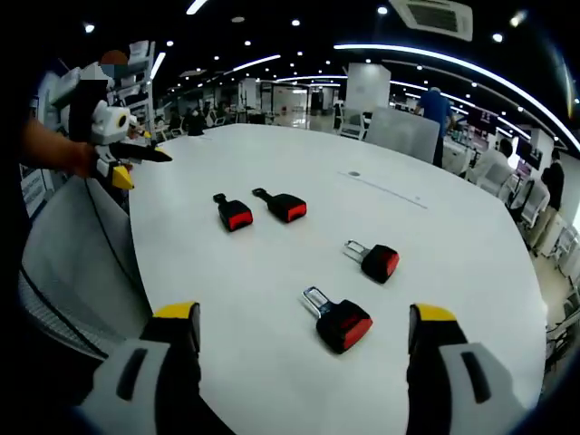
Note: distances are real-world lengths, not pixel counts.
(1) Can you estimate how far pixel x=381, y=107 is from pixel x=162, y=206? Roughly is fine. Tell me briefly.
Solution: Estimated: 1.29 m.
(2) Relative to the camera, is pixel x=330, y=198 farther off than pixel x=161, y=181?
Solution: No
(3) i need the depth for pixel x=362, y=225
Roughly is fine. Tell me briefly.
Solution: I'd say 0.35 m.
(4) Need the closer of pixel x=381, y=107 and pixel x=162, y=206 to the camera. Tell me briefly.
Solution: Pretty sure it's pixel x=162, y=206.
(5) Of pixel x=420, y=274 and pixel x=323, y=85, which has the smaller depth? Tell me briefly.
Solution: Pretty sure it's pixel x=420, y=274.
